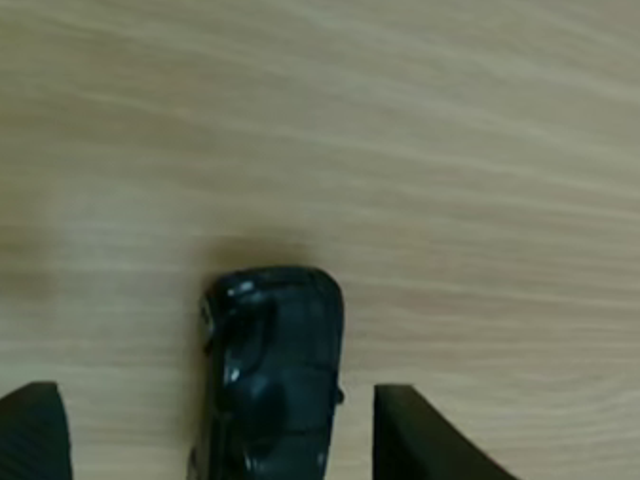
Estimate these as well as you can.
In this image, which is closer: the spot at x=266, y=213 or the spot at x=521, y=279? the spot at x=266, y=213
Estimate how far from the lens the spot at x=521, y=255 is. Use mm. around 179 millimeters
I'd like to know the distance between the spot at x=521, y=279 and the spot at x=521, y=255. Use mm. around 7 millimeters
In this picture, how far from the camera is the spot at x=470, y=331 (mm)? around 184 millimeters
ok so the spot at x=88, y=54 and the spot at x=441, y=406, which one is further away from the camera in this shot the spot at x=441, y=406
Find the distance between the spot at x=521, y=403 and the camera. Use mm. around 203 millimeters
